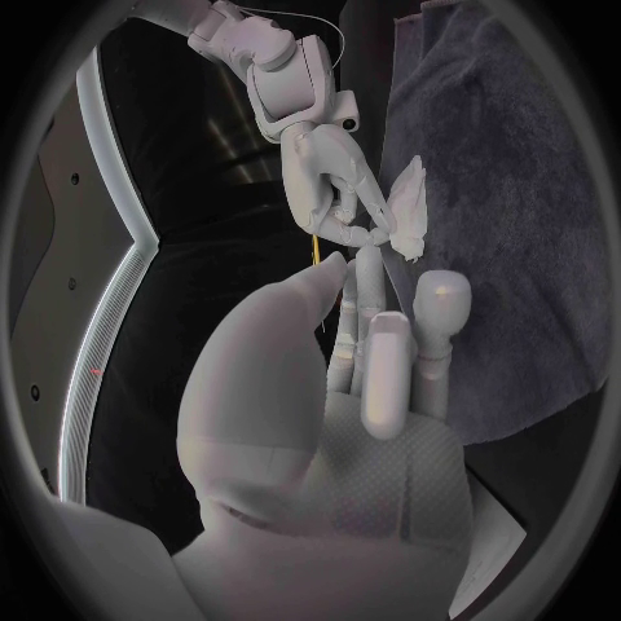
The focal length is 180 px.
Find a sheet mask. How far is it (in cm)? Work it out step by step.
Location: (408, 197)
Edges: (405, 169), (409, 261)
Span in pixels = sqrt((409 - 405)^2 + (261 - 169)^2) = 92 px
Real span: about 9.3 cm
Distance = focal length * real span / span in pixels = 180 * 9.3 / 92 = 18.2 cm
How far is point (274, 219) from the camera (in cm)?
113.9
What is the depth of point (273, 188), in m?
1.037
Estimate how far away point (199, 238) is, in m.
1.101
